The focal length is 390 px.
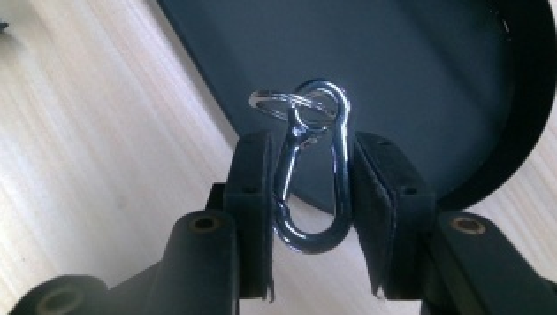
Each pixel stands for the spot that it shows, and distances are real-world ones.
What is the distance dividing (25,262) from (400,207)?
186 mm

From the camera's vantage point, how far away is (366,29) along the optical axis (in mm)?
196

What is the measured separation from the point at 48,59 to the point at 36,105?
2.4 centimetres

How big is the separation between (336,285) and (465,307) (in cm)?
14.1

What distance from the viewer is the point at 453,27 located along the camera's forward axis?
0.648ft

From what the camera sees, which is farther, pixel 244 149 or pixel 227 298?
pixel 244 149

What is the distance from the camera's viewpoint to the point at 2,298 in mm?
183

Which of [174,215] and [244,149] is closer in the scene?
[244,149]

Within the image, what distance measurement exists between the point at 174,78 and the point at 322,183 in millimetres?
92

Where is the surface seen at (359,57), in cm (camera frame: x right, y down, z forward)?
(4.2, -5.2, 19.6)

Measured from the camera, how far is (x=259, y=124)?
194mm

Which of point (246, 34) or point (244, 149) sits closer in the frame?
point (244, 149)

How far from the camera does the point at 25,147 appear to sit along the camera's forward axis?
0.188 metres

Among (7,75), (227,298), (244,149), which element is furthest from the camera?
(7,75)

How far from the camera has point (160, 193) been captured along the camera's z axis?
190mm

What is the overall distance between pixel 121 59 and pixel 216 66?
4.9 cm

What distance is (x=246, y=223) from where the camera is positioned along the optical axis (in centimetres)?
7.6

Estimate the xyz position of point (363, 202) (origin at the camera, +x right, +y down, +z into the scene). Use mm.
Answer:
(20, 11, 91)

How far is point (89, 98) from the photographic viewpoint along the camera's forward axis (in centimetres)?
19.1

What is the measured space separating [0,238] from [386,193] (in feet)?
0.623

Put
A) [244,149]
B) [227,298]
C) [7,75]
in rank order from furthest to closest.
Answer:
[7,75]
[244,149]
[227,298]

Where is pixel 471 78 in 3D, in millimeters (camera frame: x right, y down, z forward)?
(100, -41, 197)

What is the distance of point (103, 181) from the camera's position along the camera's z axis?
0.189m
